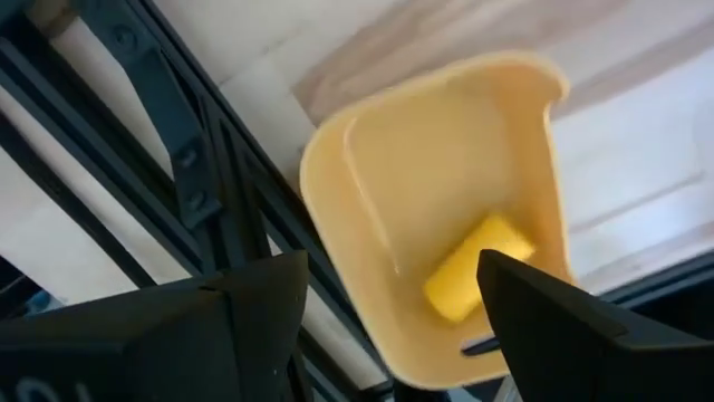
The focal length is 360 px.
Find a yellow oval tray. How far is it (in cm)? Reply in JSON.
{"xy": [367, 168], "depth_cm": 20.5}
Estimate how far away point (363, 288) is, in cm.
18.7
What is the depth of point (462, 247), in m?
0.207
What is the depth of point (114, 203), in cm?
21.6
